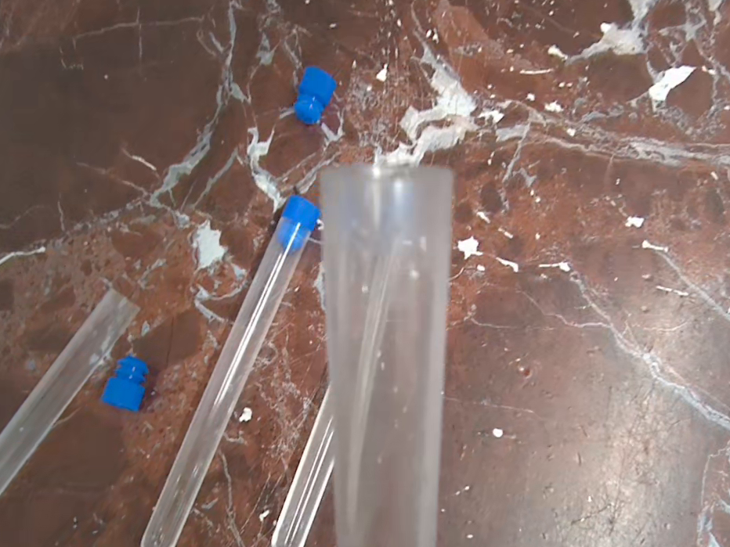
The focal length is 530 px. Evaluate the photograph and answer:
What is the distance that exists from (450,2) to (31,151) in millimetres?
223

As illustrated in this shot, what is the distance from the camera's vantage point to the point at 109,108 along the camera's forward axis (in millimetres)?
282

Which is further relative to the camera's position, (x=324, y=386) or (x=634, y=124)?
(x=634, y=124)

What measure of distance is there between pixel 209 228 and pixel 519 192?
15.1 cm

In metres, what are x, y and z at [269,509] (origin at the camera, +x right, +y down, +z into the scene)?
(-0.042, 0.098, 0.224)

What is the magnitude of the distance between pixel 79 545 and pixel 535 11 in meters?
0.326

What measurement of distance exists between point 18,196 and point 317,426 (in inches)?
7.13

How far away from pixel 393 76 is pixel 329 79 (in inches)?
1.40

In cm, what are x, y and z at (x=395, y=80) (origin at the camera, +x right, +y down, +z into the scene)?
(1.7, -8.9, 28.1)

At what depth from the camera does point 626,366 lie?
0.236 m

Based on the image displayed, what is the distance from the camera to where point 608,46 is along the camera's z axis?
28.3 centimetres

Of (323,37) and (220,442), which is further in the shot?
(323,37)

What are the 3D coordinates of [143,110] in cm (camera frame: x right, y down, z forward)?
(-10.9, -7.4, 28.1)

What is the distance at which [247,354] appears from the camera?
0.237 metres

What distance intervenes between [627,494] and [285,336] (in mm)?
168

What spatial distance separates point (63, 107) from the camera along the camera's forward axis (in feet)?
0.927

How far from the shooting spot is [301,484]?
221 mm

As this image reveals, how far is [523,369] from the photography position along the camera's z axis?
0.237m

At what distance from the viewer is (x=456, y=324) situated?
0.244 meters

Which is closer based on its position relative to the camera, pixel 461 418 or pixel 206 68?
pixel 461 418

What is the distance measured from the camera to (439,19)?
290mm
